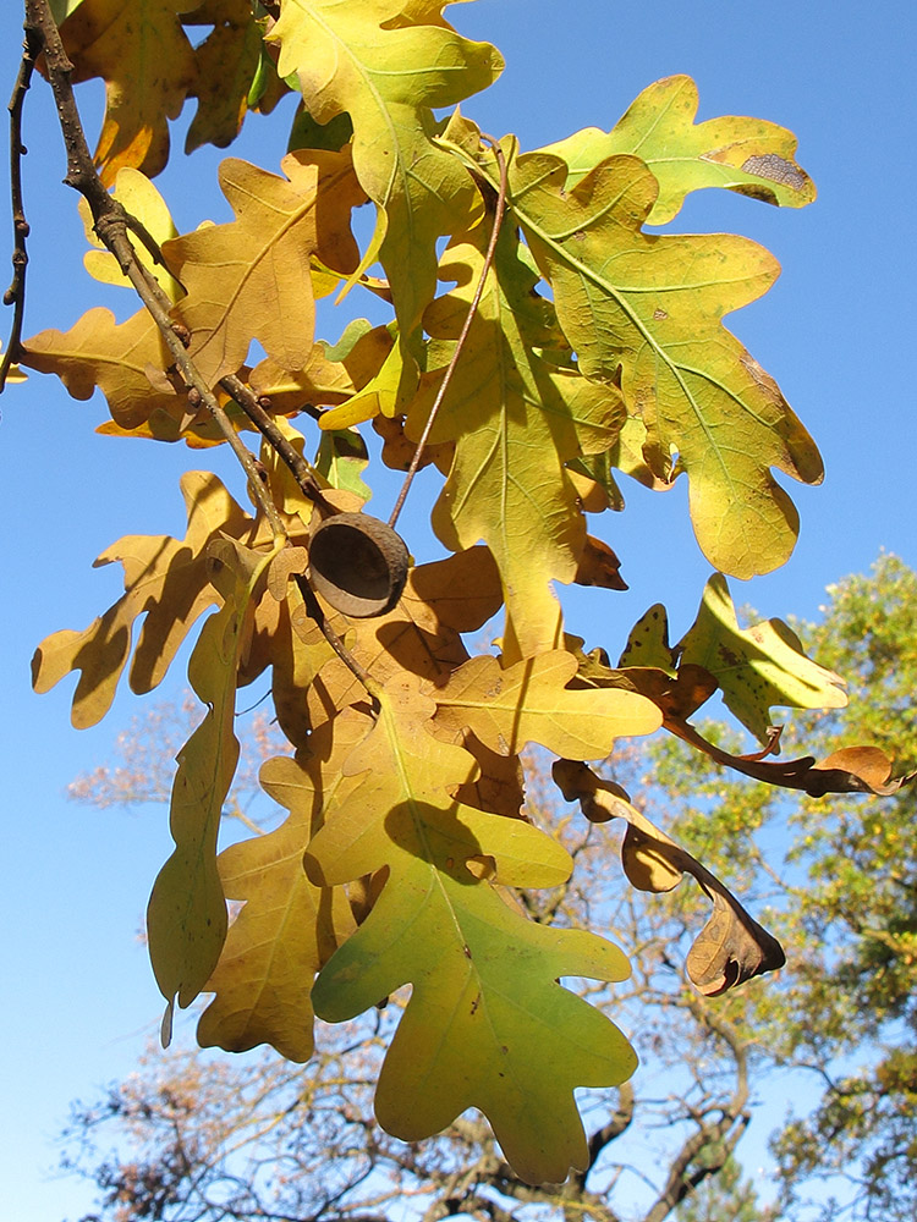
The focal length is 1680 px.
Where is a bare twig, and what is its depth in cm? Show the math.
Location: (462, 337)
Endpoints: (393, 524), (499, 147)
Span in pixels = √((499 - 393)² + (524 - 147)²) = 392 px
Actual span ≈ 6.8 cm
Distance = focal length × actual span / span in pixels = 1680 × 6.8 / 392 = 29.1 cm
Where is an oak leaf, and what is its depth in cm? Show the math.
Location: (464, 954)
Endpoints: (383, 698), (555, 1178)
Span in pixels = √((555 - 383)² + (1178 - 698)²) = 510 px
Actual span ≈ 8.1 cm
Distance = focal length × actual span / span in pixels = 1680 × 8.1 / 510 = 26.7 cm
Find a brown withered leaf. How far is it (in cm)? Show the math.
Location: (283, 908)
Endpoints: (246, 1050), (349, 710)
Span in pixels = √((349 - 246)² + (1050 - 710)²) = 355 px
Actual span ≈ 6.1 cm
Distance = focal length × actual span / span in pixels = 1680 × 6.1 / 355 = 28.9 cm
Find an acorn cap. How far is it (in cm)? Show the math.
Location: (358, 565)
Endpoints: (330, 517), (385, 611)
Span in pixels = √((385 - 330)² + (611 - 517)²) = 109 px
Actual span ≈ 1.6 cm
Distance = focal length × actual span / span in pixels = 1680 × 1.6 / 109 = 24.7 cm
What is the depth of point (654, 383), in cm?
30.4
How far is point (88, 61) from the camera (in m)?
0.367
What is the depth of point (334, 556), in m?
0.251
